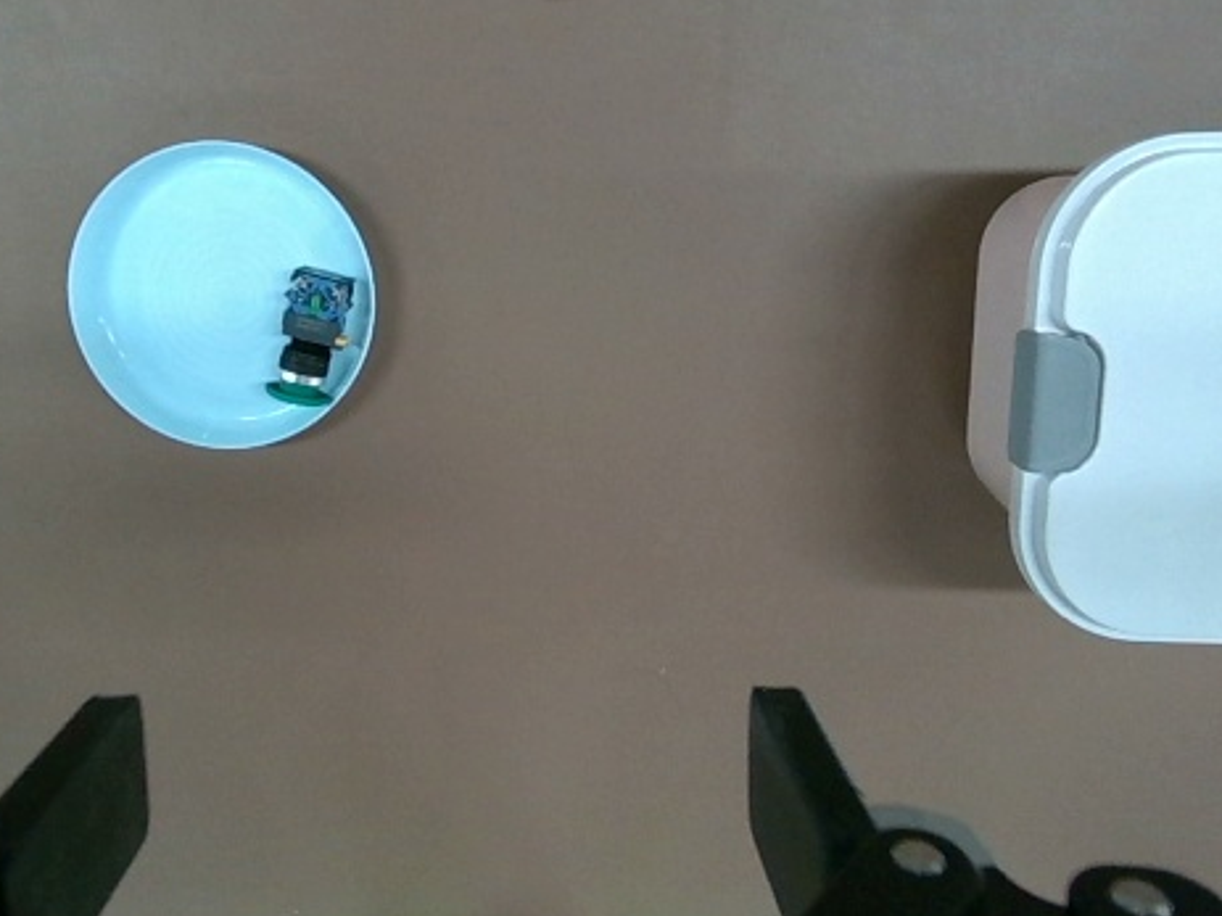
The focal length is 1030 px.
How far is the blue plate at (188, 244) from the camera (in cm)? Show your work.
Actual span ≈ 18.2 cm
Edges: (221, 143), (221, 447)
Span in pixels = 447 - 143 = 304 px
Distance = focal length · actual span / span in pixels = 1030 · 18.2 / 304 = 61.7 cm
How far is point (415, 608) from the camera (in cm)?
65.1
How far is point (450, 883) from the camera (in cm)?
68.3
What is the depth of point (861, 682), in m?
0.65
